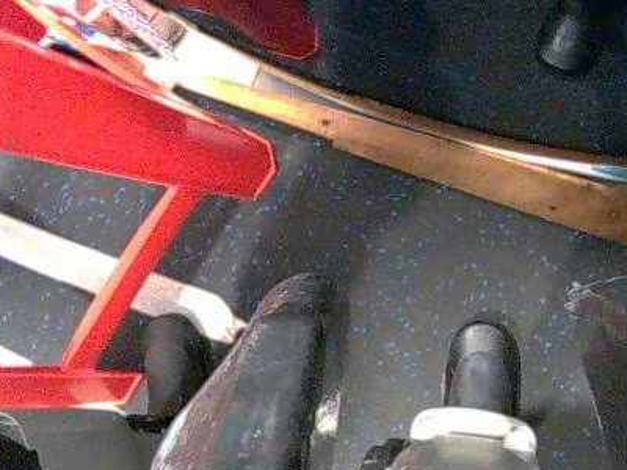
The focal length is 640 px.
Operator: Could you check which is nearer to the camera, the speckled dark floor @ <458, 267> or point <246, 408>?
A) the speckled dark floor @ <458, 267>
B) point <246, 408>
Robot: B) point <246, 408>
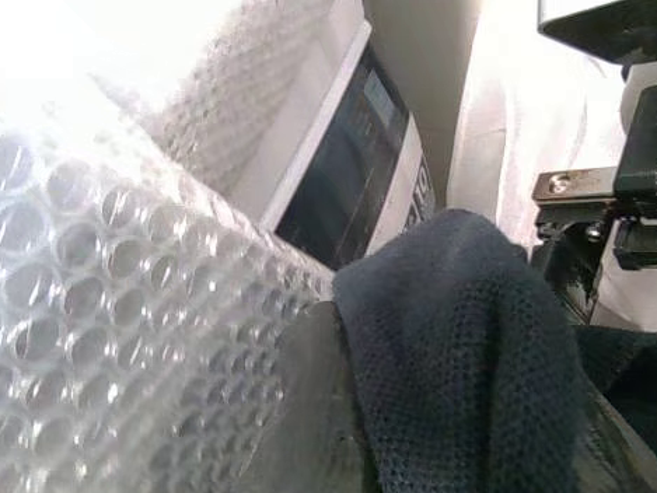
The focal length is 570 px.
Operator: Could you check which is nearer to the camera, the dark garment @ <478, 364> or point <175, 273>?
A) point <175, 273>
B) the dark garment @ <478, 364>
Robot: B) the dark garment @ <478, 364>
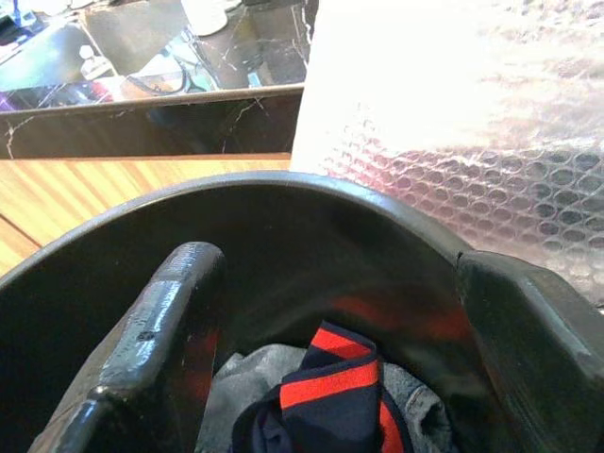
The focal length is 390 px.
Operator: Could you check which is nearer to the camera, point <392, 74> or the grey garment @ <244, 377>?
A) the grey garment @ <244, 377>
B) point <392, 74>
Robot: B) point <392, 74>
